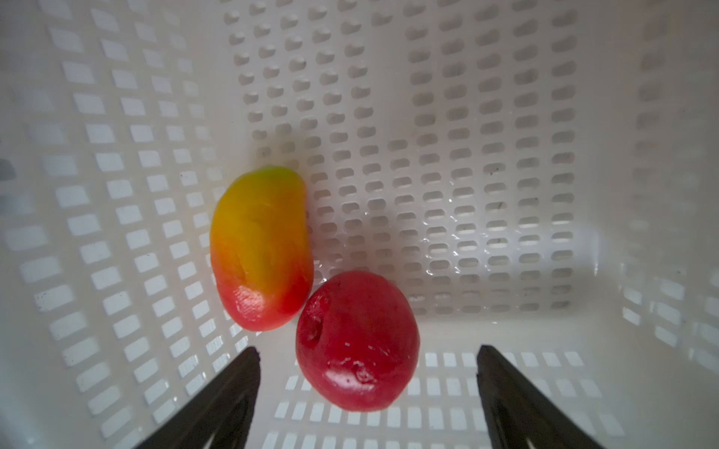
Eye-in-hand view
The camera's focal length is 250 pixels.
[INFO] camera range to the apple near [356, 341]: 10.8 cm
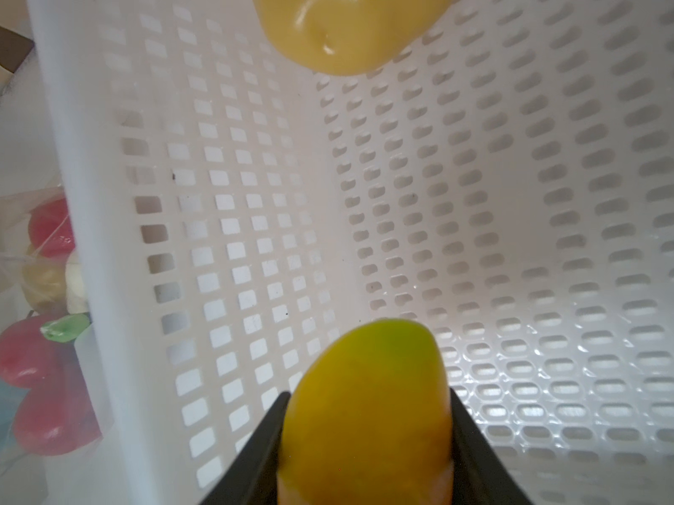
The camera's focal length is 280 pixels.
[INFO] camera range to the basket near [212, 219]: 12.6 cm
